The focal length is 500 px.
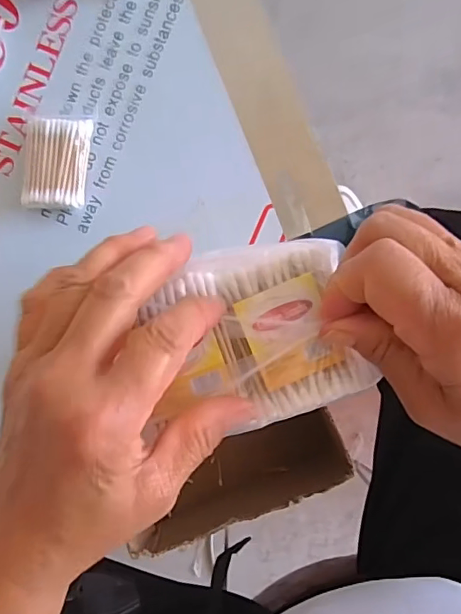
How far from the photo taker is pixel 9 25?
0.449m

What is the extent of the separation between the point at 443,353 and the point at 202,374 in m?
0.099

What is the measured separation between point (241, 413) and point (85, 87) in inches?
14.27

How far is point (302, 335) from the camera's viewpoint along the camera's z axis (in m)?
0.229

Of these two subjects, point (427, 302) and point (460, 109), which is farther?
point (460, 109)

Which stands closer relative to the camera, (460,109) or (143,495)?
(143,495)

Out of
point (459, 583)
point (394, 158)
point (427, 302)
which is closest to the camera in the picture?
point (427, 302)

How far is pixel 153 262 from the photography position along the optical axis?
204 millimetres

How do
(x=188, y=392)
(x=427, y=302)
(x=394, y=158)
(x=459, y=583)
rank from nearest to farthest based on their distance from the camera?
(x=427, y=302) < (x=188, y=392) < (x=459, y=583) < (x=394, y=158)

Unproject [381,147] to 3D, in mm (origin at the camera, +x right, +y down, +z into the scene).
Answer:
(252, -267, 883)

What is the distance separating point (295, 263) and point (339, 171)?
71.7cm

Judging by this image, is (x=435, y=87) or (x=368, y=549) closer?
(x=368, y=549)

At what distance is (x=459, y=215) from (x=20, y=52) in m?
0.408

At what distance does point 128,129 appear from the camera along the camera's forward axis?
44.7cm

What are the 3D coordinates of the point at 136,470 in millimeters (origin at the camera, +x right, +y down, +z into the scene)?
(-37, 64, 188)

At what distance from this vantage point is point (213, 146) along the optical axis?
44.5 cm

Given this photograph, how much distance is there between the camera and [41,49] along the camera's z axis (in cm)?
45.0

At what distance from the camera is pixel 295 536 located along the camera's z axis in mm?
859

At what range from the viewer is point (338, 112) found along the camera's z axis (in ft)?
2.873

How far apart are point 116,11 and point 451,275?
1.325ft

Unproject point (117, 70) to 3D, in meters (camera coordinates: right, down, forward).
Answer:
(-0.101, -0.208, 0.449)

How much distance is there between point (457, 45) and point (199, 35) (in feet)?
2.133

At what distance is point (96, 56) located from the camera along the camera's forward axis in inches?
17.68
